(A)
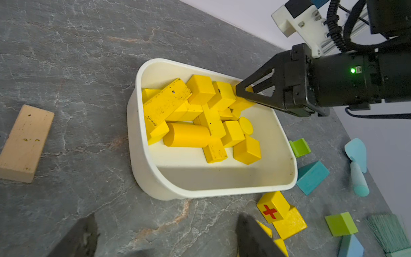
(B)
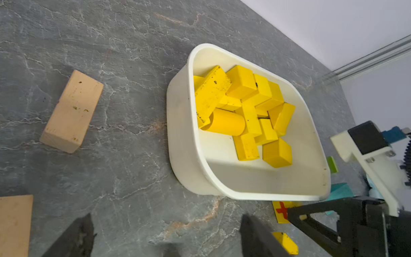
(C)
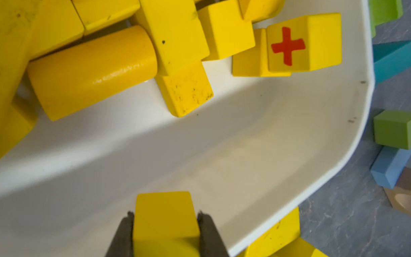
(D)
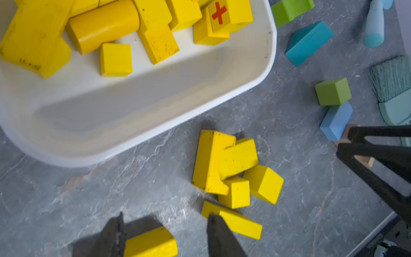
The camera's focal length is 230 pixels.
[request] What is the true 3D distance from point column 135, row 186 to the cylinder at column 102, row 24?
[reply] 5.9 inches.
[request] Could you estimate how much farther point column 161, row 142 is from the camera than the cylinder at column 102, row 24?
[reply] 2.6 inches.
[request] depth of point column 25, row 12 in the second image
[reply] 7.3 inches.
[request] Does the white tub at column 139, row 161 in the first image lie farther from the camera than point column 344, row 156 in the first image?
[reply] No.
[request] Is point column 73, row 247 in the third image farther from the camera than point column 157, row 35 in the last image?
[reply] No.
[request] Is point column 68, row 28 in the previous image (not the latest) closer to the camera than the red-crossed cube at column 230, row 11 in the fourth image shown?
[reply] Yes.
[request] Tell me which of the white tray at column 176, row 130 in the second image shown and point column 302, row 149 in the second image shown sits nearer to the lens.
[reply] The white tray at column 176, row 130 in the second image shown.
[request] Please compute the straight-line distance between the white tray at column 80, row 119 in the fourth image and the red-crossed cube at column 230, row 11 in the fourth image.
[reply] 6.7 inches.
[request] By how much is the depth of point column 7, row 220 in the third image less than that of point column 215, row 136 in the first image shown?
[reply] 9.0 inches.
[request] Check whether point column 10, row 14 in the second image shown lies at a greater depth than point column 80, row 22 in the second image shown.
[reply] No.
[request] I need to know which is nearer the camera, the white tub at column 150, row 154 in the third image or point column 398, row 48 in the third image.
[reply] The white tub at column 150, row 154 in the third image.
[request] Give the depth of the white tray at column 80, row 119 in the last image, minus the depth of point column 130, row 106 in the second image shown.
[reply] -2.0 inches.
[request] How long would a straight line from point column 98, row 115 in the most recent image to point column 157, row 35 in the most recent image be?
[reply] 3.7 inches.
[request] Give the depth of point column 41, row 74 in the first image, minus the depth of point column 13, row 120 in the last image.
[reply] 4.5 inches.
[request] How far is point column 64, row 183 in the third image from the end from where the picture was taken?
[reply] 7.0 inches.
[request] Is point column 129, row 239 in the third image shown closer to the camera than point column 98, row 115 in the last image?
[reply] Yes.
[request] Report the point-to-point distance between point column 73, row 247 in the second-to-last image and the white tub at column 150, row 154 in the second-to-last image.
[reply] 2.6 inches.
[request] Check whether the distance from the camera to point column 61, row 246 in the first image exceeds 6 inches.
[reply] No.
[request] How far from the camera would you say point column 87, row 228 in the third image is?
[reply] 5.3 inches.
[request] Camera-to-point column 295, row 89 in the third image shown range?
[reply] 7.5 inches.
